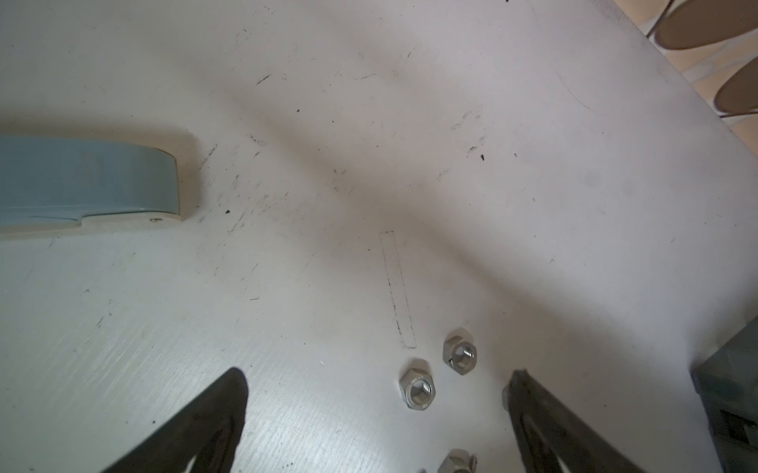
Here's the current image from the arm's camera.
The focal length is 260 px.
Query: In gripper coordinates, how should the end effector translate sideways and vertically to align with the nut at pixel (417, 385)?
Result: right: 1.2 inches, down: 4.0 inches
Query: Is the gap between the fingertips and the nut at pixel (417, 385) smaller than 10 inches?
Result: yes
